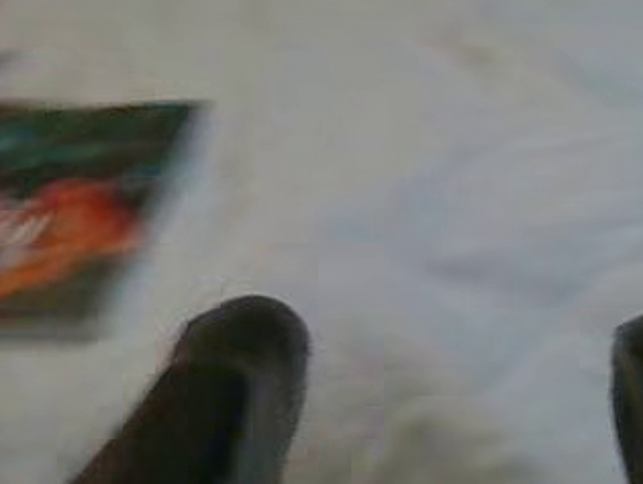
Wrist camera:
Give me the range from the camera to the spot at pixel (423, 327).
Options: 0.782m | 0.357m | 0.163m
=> 0.357m
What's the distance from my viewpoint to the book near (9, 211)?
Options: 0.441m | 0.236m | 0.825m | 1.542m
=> 0.441m
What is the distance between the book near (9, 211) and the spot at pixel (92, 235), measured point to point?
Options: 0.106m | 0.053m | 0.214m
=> 0.053m
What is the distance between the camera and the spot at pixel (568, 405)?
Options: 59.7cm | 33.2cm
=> 33.2cm
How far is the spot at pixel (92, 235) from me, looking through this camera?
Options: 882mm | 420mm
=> 420mm
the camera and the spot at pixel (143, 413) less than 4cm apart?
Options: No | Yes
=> No
